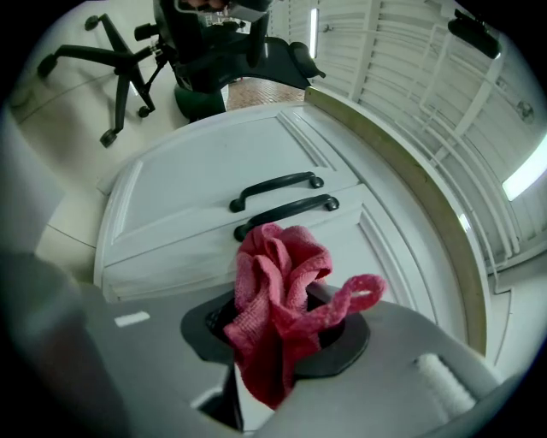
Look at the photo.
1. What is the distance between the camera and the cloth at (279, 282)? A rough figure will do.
About 0.08 metres from the camera.
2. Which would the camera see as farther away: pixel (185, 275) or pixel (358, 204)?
Pixel (358, 204) lies farther out.
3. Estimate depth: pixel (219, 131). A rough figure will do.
I'd estimate 0.24 metres.
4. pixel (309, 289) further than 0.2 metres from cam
no
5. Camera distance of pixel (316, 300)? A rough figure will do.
Approximately 0.07 metres.
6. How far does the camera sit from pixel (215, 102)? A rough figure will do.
It's 1.12 metres away.
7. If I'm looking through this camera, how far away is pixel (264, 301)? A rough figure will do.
Looks like 0.07 metres.
